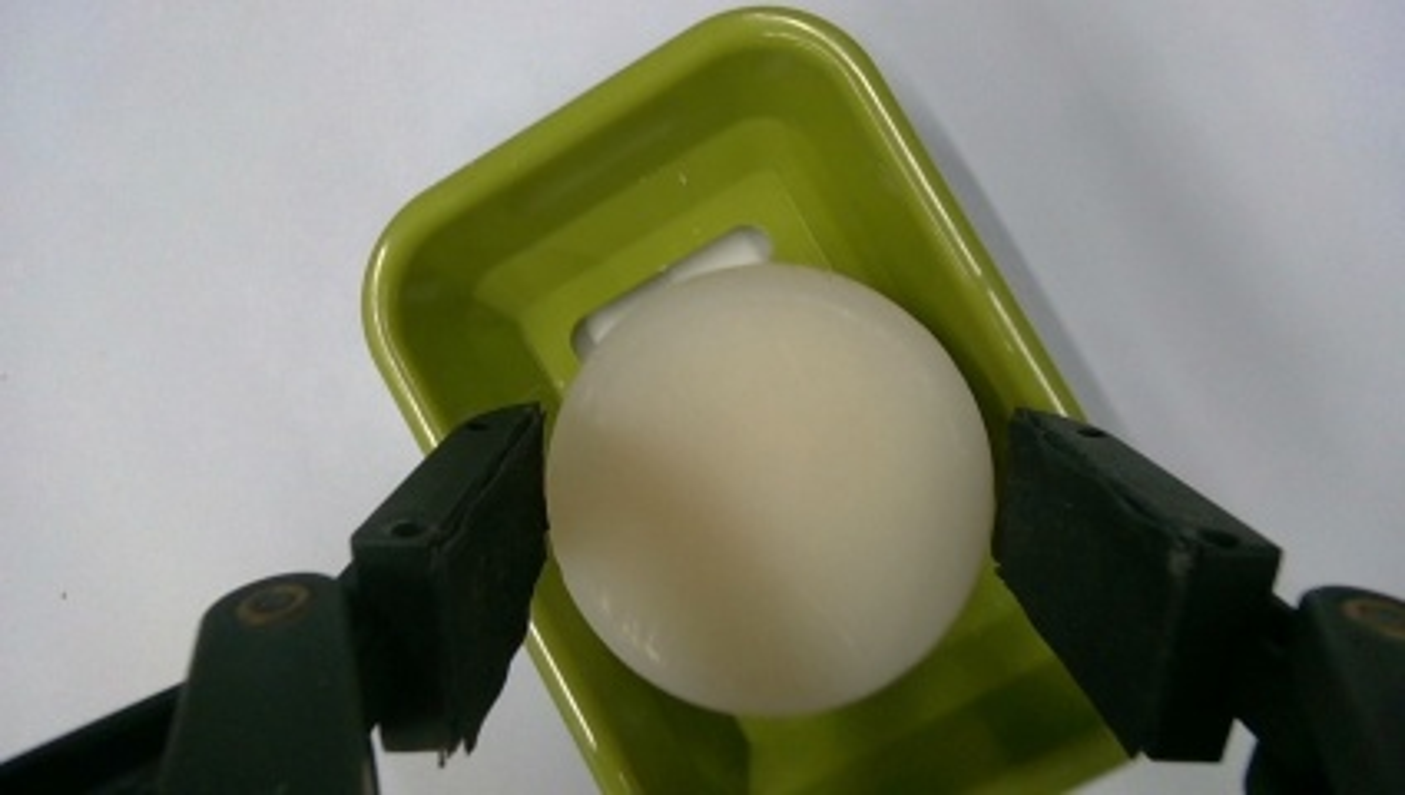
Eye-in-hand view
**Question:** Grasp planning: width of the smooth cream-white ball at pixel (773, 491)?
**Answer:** 5 centimeters

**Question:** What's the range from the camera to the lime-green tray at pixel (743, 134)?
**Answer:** 13 centimeters

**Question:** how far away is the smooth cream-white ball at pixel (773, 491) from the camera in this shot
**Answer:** 10 centimeters

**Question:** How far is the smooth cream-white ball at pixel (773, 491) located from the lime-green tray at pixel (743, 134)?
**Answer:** 7 centimeters

